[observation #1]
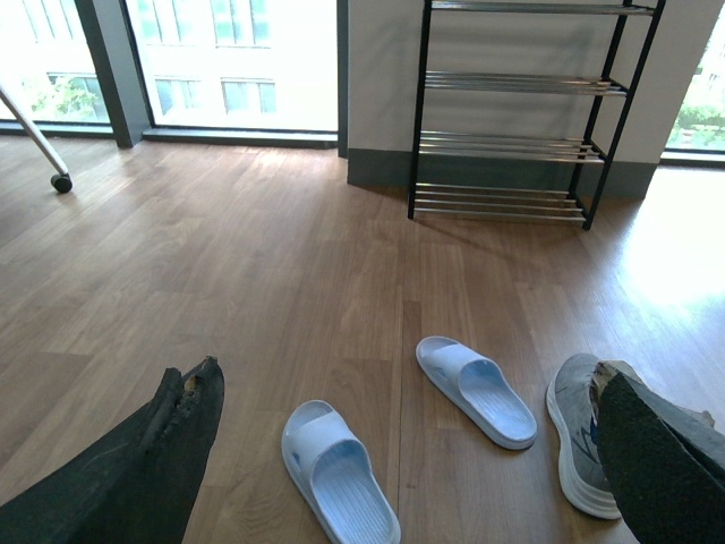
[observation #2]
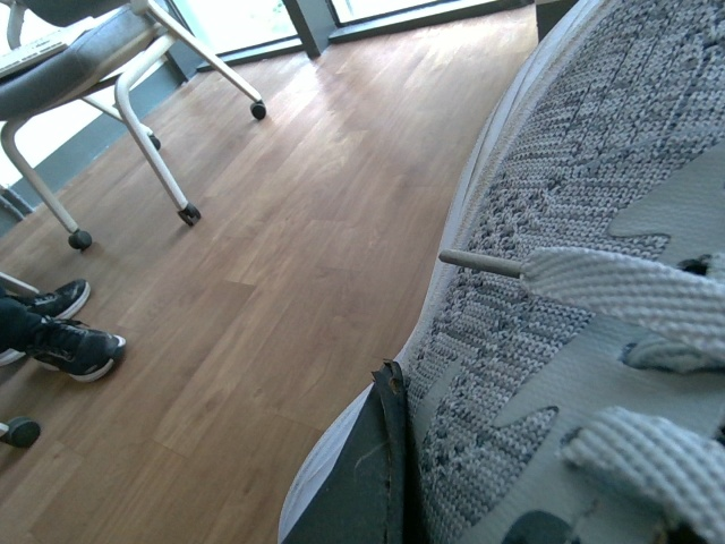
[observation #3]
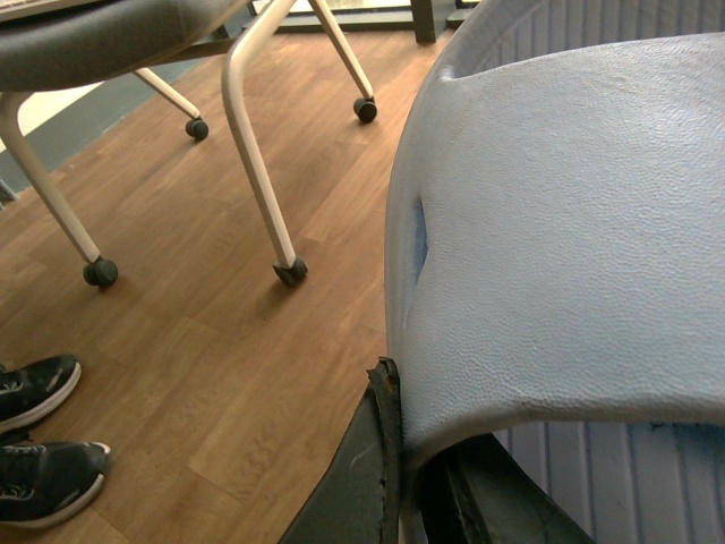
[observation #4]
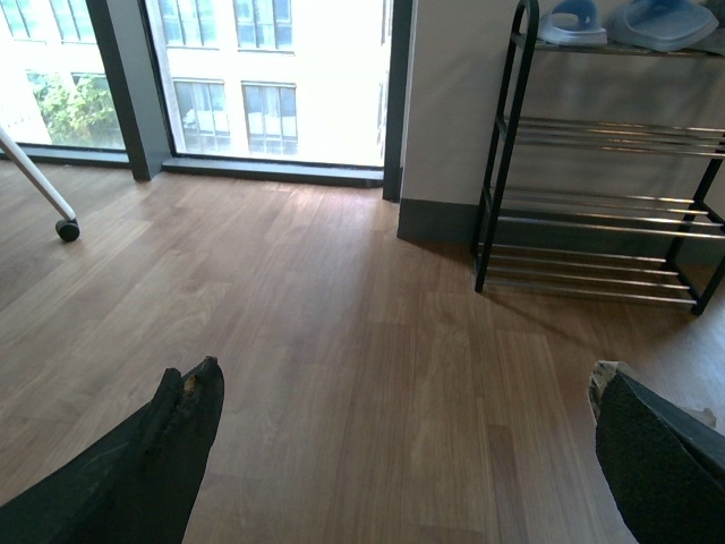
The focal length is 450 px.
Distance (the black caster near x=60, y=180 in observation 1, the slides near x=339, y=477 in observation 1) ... 55.1 inches.
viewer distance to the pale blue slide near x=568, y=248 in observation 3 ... 2.5 inches.
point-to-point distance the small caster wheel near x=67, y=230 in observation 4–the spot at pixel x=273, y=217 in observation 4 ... 20.1 inches.
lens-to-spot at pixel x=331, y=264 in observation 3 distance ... 30.8 inches.
